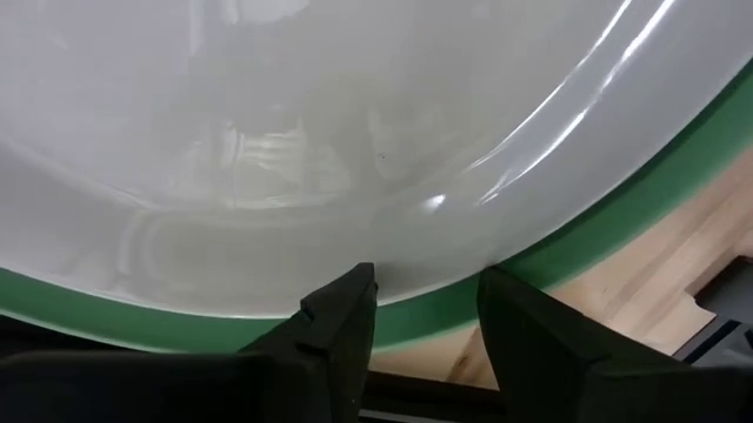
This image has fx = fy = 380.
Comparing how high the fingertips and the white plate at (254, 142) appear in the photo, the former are lower.
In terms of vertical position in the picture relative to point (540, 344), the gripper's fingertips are further up.
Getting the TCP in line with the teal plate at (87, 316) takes 10.7 cm to the left and 1.9 cm down.
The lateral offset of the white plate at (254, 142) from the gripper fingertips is 4.8 cm to the left.
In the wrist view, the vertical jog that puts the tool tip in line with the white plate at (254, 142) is 3.7 cm up.
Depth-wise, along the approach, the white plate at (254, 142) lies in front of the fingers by 1.9 cm.
